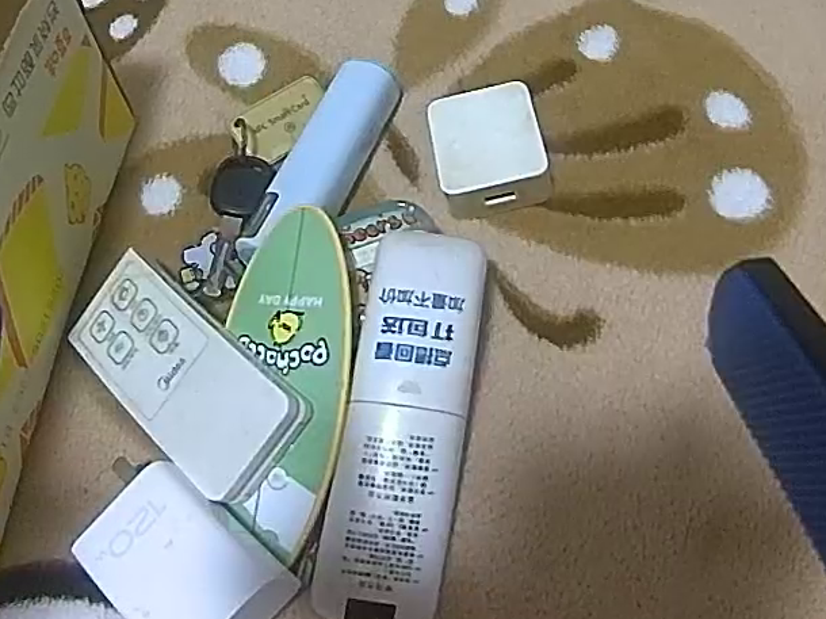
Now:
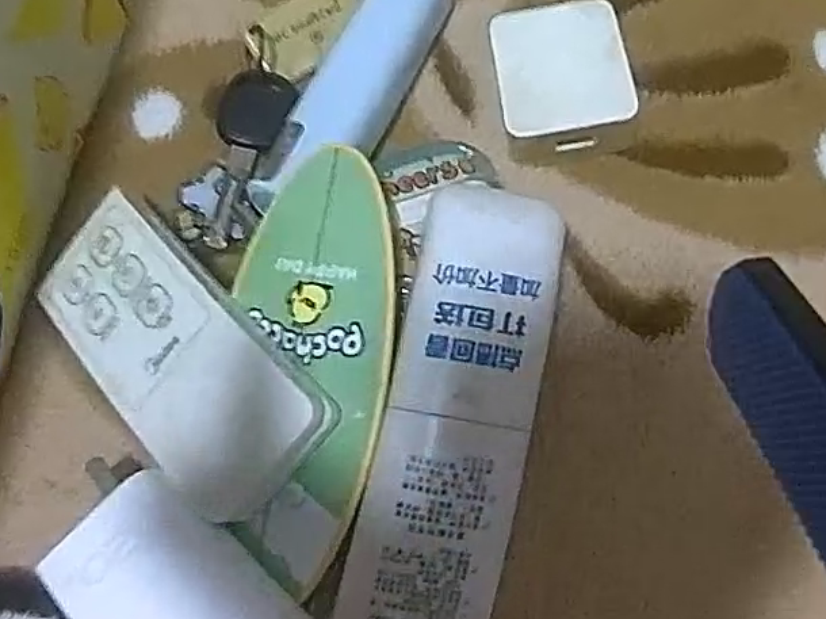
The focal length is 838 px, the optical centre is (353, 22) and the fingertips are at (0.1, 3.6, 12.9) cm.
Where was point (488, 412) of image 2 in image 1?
[427, 400]
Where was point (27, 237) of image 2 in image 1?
[61, 292]
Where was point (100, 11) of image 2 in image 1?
[113, 113]
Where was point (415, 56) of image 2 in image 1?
[368, 137]
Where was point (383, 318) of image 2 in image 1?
[344, 336]
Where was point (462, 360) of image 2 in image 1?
[404, 361]
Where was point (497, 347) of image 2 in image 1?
[431, 349]
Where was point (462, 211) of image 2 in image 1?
[402, 249]
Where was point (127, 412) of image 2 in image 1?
[144, 421]
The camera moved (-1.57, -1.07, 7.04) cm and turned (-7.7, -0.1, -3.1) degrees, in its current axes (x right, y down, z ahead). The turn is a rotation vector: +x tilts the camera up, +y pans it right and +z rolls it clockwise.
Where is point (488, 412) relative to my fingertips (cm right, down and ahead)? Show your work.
Same point in image 1: (427, 400)
Lens distortion: large, but it mostly cancels out here
With the camera's turn undone = (427, 400) rotated by (7.7, 0.1, 3.1) degrees = (408, 275)
Disparity in y = 275 - 412 = -137 px
Pixels from centre = 275 - 22 = 253 px
Depth = (focal length * move down - pixels from centre * move ahead) / disparity = (838 * (-1.07) - 253 * 7.04) / (-137) = (-896.66 - 1781.12) / (-137) = -2677.78 / (-137) = 19.5 cm
Right of the camera: about 3.5 cm
Down from the camera: about 9.9 cm
Offset = (right, down, depth) - fingertips = (3.5, 9.9, 19.5) - (0.1, 3.6, 12.9) = (3.4, 6.3, 6.6) cm
If I closed now, would that point be between the fingertips? no
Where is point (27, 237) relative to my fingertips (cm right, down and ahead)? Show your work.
Same point in image 1: (61, 292)
Lens distortion: too large to triangulate
Depth by eye: about 25.1 cm
Right of the camera: about -10.6 cm
Down from the camera: about 7.0 cm
Offset = (right, down, depth) - fingertips = (-10.6, 7.0, 25.1) - (0.1, 3.6, 12.9) = (-10.7, 3.4, 12.2) cm
If I closed now, would that point be between the fingertips? no
